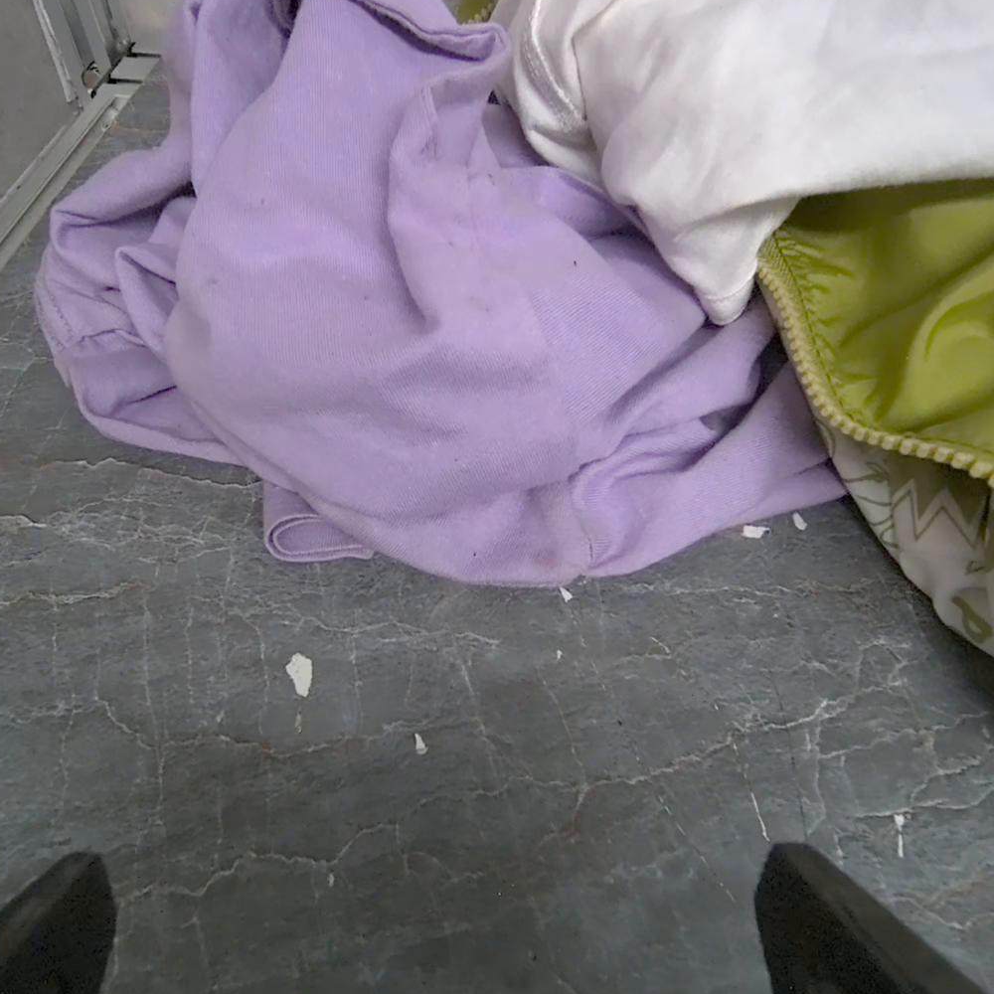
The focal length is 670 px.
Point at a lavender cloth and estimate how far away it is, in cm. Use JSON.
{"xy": [348, 304], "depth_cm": 16.3}
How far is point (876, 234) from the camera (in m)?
0.18
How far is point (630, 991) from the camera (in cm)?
13.2
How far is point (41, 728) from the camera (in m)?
0.16
